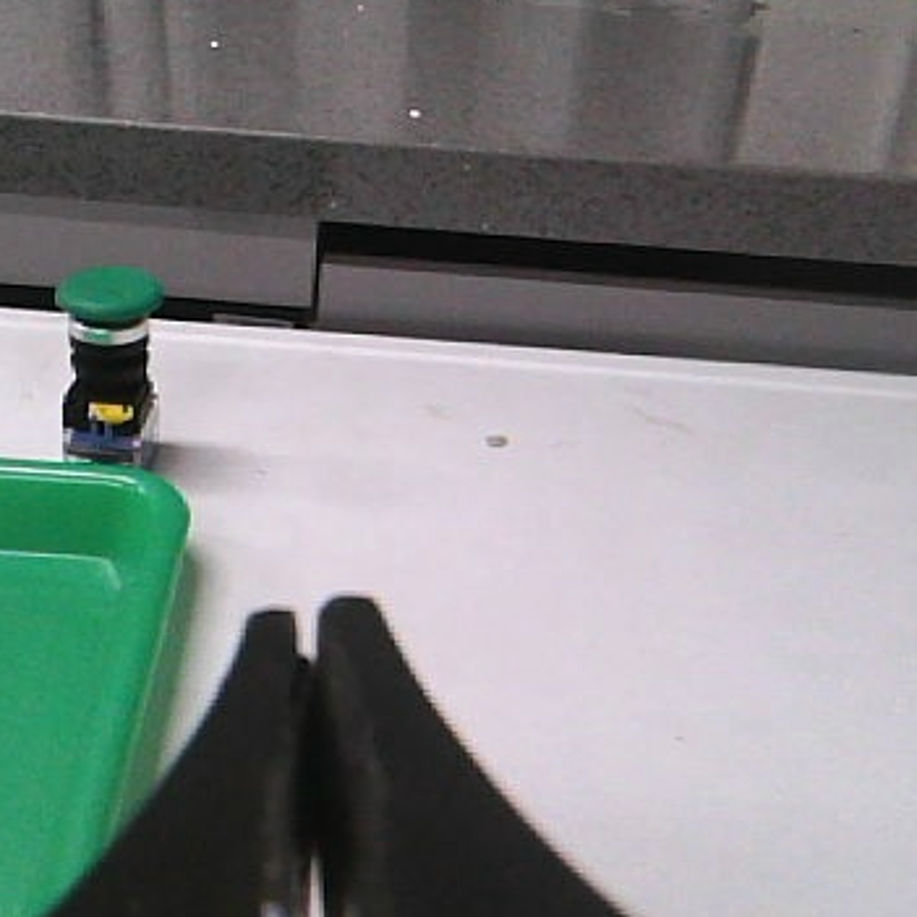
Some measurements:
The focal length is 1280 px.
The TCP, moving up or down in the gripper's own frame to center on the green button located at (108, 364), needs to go 93 millimeters down.
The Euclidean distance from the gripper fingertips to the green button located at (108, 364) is 349 millimeters.
